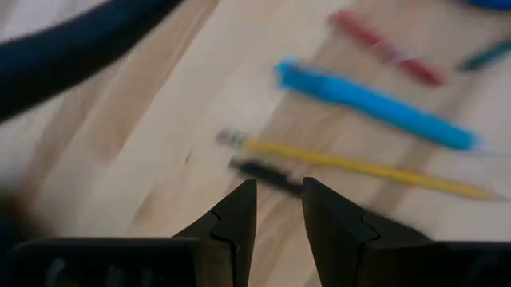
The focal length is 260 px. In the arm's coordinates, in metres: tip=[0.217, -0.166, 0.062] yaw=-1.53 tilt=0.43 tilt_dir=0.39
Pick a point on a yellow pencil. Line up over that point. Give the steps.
Yellow pencil: at (360, 166)
Going straight down, the gripper lands at: (288, 178)
Gap right in the picture ~ 0.049 m
Gap up in the picture ~ 0.009 m
Picture right, in the arm's axes = (cos(yaw), sin(yaw)) = (cos(-1.53), sin(-1.53)) = (0.041, -0.999)
Picture up, in the arm's axes = (-sin(yaw), cos(yaw)) = (0.999, 0.041)
Move = gap right * picture right + gap up * picture up = 0.049 * (0.041, -0.999) + 0.009 * (0.999, 0.041) = (0.011, -0.049) m
New position = tip + move = (0.217, -0.166) + (0.011, -0.049) = (0.228, -0.215) m
Length of the move = sqrt(0.011**2 + (-0.049)**2) = 0.050 m
Lined up to begin with (within 0.02 m)? 0.050 >= 0.02, so no
